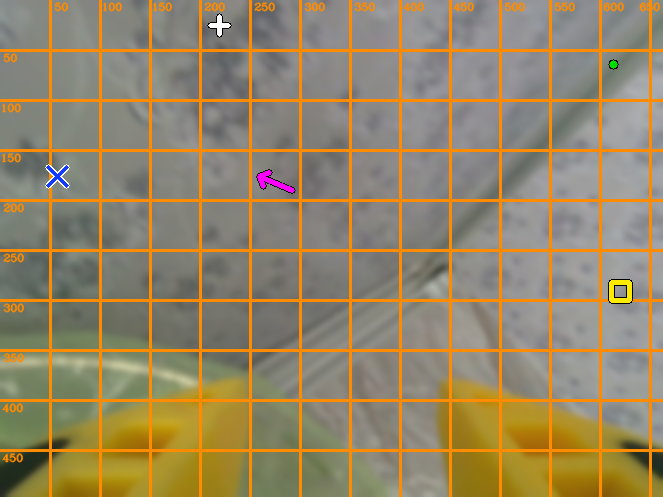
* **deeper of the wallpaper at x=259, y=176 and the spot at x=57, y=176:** the wallpaper at x=259, y=176
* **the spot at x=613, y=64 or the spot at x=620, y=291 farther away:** the spot at x=620, y=291
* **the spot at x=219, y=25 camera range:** 10.7 centimeters
